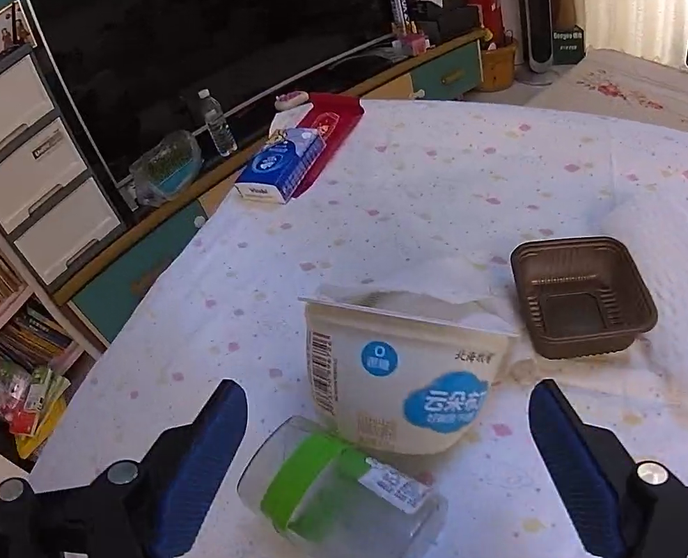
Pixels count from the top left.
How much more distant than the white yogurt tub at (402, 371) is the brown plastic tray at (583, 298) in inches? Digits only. 2.8
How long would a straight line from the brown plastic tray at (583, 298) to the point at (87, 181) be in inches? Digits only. 48.8
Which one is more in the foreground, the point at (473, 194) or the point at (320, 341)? point at (320, 341)
